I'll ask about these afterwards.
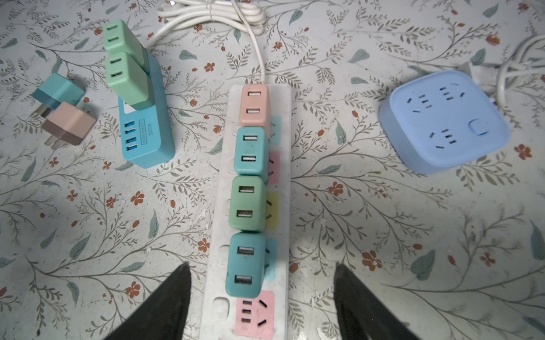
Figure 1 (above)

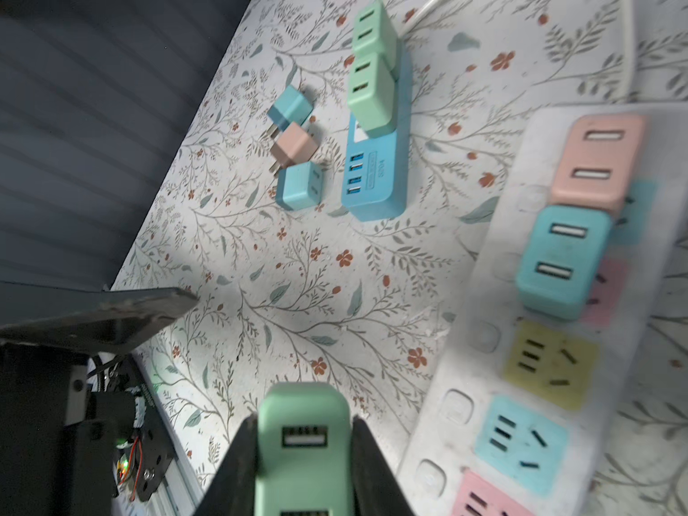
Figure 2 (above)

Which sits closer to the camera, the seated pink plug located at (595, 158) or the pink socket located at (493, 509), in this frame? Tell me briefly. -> The seated pink plug is closer to the camera.
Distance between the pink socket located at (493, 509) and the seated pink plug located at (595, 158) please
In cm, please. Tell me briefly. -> Somewhere around 16.7 cm.
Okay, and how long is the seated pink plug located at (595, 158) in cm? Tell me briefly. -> Probably 4.1 cm.
